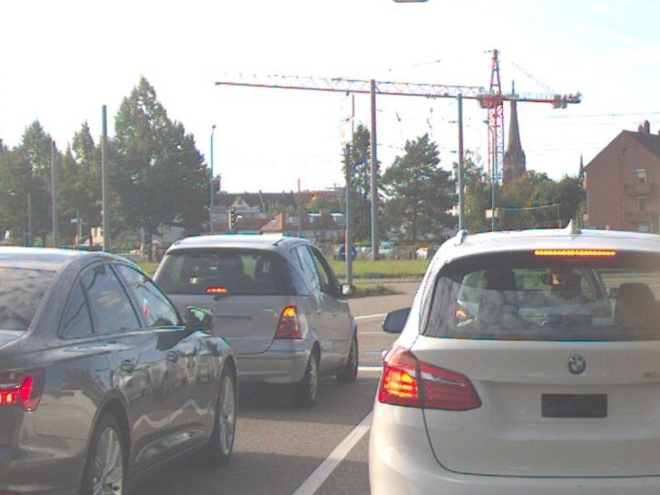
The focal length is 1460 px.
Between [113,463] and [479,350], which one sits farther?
[113,463]

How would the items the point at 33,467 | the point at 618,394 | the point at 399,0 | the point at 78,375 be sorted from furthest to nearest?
the point at 399,0
the point at 78,375
the point at 33,467
the point at 618,394

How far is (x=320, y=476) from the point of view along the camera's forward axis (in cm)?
981

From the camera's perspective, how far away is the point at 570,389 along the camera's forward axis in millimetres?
5850

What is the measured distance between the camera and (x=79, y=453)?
6843 mm

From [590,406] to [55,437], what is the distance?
2531 mm

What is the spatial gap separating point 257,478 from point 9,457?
11.0 ft

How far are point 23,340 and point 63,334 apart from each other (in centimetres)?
61

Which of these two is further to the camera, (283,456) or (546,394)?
(283,456)

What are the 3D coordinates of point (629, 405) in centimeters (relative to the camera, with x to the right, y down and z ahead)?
(120, 60, 575)

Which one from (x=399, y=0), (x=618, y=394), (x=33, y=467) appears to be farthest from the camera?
(x=399, y=0)

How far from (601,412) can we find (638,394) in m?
0.17

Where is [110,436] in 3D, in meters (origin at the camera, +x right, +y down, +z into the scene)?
(-1.05, 0.88, 7.34)

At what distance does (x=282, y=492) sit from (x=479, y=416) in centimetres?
362

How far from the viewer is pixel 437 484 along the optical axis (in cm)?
582

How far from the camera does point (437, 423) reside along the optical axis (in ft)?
19.2

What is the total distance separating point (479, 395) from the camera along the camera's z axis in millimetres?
5836

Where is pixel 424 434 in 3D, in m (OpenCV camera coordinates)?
(0.38, 0.72, 5.90)

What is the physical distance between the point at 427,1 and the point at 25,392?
56.5ft

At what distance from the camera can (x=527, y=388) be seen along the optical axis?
589 cm

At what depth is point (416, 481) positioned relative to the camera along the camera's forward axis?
585 cm

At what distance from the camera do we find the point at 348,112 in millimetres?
38290

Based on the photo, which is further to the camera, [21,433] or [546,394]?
[21,433]
